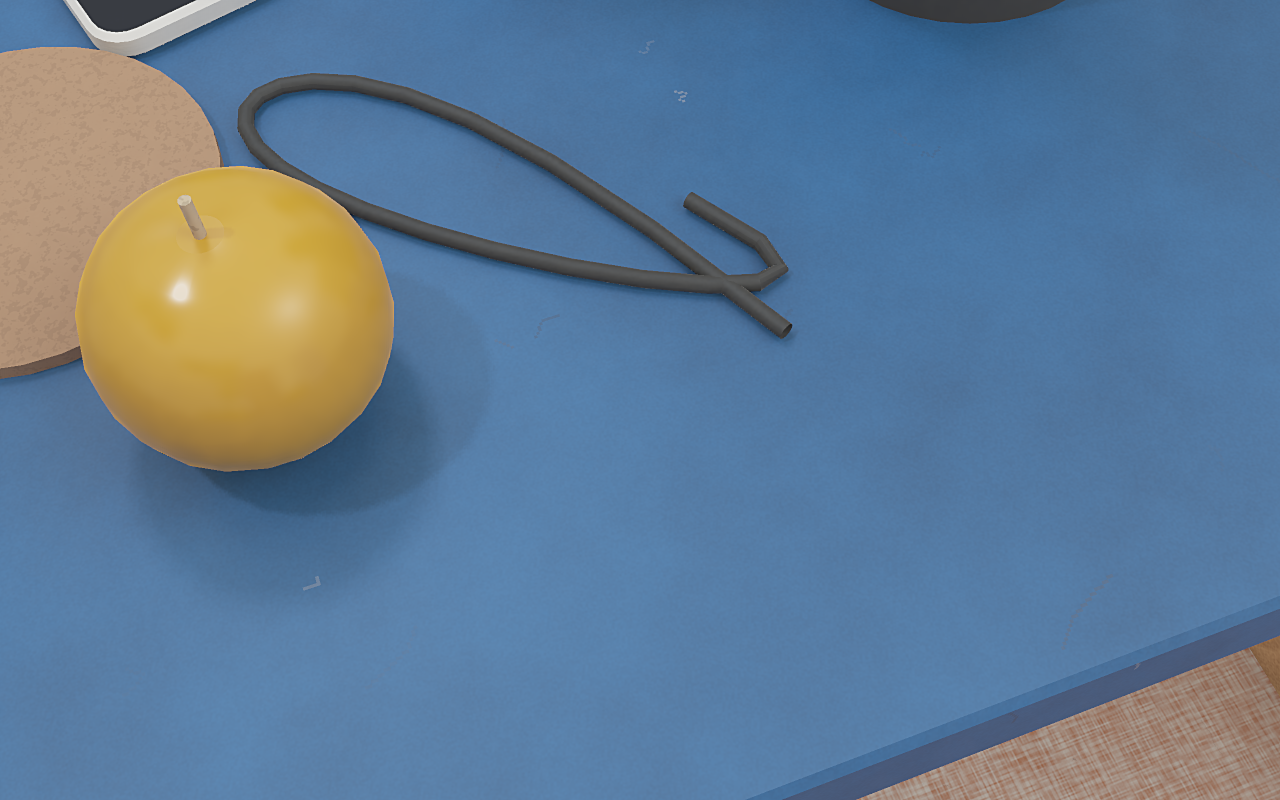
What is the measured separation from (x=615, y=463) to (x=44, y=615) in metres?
0.121

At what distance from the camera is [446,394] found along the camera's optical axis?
0.309 meters

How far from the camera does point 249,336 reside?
257 millimetres

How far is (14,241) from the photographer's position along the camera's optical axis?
326mm

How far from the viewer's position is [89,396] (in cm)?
31.0

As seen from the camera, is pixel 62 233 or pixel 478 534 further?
pixel 62 233

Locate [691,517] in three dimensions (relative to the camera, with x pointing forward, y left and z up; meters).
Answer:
(0.293, -0.011, -0.025)

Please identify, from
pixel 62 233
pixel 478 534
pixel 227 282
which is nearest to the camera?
pixel 227 282

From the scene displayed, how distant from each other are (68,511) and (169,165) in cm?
9.1

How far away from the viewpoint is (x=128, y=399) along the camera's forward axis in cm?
26.3

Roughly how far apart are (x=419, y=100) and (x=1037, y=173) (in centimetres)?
15.3

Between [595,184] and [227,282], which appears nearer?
[227,282]

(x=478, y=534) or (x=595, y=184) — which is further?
(x=595, y=184)

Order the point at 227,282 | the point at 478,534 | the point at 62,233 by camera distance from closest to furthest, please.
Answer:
the point at 227,282
the point at 478,534
the point at 62,233

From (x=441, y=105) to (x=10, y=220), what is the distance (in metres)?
0.105

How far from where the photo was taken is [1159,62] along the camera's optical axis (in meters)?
0.356

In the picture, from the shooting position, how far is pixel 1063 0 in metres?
0.367

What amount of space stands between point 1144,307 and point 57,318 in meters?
0.247

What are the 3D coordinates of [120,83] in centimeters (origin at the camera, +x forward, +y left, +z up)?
(35.1, 13.1, 8.0)

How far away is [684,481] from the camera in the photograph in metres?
0.297

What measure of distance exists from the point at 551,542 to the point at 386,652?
4.0cm

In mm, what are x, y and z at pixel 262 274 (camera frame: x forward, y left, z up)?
(259, 70, 23)

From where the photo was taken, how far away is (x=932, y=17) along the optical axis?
364 millimetres
